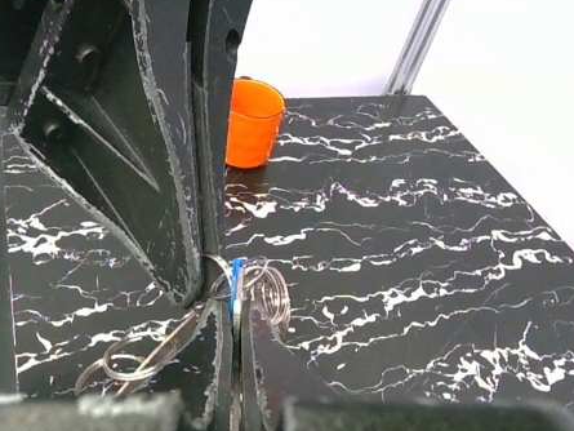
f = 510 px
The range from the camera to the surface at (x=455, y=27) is 87.1 centimetres.
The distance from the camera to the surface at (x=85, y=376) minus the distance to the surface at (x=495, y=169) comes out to -40.5 centimetres.
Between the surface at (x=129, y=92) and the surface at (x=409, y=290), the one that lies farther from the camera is the surface at (x=409, y=290).
